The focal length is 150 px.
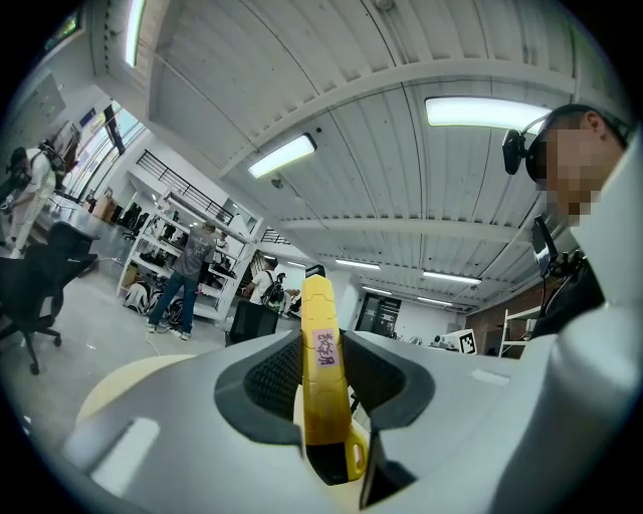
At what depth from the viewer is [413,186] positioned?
5.334 ft

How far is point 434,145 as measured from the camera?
3.492 ft

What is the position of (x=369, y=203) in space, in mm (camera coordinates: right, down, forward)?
(761, -841, 2261)

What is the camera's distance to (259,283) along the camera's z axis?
100.19 inches

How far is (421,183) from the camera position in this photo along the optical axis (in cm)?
153.5

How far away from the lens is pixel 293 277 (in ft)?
17.73

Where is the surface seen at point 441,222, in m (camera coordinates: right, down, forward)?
(1.770, -0.503, 1.860)

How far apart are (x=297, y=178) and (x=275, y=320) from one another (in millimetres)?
2148

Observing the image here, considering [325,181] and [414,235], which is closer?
[325,181]

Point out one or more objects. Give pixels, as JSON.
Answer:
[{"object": "yellow utility knife", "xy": [318, 392]}]

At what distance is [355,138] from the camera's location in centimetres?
136.6

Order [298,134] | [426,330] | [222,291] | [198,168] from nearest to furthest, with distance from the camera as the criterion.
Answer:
1. [298,134]
2. [198,168]
3. [222,291]
4. [426,330]

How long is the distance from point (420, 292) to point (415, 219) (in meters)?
3.48

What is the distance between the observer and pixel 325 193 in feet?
8.03

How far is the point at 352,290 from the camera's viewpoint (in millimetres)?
4964

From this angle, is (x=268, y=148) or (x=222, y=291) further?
(x=222, y=291)

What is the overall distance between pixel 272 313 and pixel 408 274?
3815 mm

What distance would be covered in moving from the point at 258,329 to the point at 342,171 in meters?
2.18
